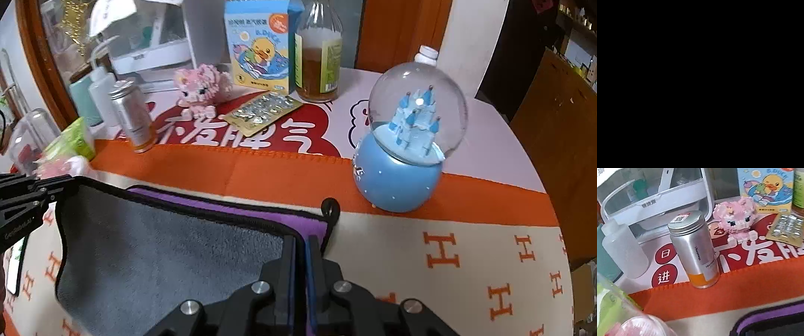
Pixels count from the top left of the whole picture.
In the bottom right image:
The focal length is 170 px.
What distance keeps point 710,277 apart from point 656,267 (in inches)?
5.43

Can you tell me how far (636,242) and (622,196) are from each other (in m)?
0.129

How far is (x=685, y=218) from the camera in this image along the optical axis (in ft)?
0.700

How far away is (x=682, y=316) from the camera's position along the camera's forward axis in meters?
0.236

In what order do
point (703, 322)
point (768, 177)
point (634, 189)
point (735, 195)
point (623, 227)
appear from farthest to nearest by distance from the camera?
1. point (735, 195)
2. point (634, 189)
3. point (768, 177)
4. point (623, 227)
5. point (703, 322)

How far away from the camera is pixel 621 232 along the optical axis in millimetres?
284

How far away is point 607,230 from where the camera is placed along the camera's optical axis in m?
0.274

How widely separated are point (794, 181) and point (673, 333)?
1.246ft

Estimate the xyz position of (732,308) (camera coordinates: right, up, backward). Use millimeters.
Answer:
(44, -79, -223)

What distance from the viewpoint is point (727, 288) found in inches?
9.86

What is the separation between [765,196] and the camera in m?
0.353

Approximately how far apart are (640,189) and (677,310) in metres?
0.278

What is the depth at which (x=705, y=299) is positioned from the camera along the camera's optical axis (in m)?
0.246

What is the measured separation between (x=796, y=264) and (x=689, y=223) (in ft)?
0.616

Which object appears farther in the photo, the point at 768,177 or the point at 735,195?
the point at 735,195

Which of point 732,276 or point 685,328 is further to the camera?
point 732,276

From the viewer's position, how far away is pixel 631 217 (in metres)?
0.349

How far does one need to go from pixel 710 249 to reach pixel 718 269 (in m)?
0.045

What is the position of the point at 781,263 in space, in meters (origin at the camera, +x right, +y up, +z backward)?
(0.135, -0.015, -0.258)

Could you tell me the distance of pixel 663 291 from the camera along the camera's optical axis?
0.926ft

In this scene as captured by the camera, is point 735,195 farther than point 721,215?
Yes

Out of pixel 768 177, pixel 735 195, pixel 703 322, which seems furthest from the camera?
pixel 735 195

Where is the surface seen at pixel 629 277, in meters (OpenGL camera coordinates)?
(-0.154, -0.046, -0.335)
